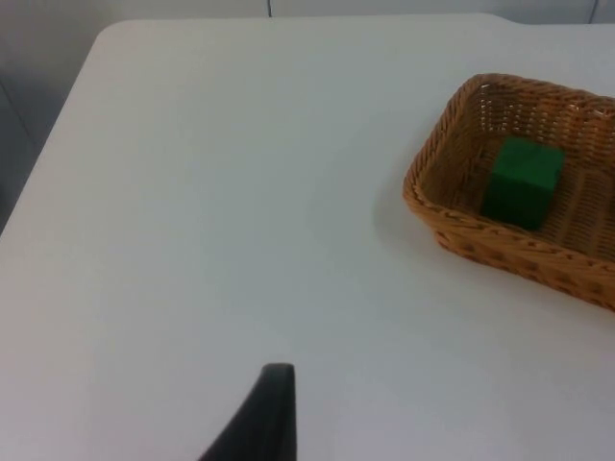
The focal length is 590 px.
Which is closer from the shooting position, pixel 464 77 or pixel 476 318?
pixel 476 318

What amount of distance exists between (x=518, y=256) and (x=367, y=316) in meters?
0.122

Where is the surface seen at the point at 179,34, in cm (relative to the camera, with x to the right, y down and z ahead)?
(-16.1, -25.2, 72.2)

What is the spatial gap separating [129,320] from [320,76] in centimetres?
34.8

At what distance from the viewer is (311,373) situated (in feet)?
1.402

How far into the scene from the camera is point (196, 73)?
2.196 ft

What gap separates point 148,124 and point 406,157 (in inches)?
10.57

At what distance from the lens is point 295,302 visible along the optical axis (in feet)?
1.531

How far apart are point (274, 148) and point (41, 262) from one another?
0.771ft

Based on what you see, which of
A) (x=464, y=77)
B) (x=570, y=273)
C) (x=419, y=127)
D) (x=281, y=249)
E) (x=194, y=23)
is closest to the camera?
(x=570, y=273)

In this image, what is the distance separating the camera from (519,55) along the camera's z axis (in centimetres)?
66.7

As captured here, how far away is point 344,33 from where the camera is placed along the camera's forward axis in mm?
710

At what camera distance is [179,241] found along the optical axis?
0.511 meters

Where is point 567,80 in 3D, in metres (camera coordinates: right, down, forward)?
(0.273, -0.172, 0.634)

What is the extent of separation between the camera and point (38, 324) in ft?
1.519

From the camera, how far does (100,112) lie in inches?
24.80

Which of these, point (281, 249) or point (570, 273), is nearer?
point (570, 273)
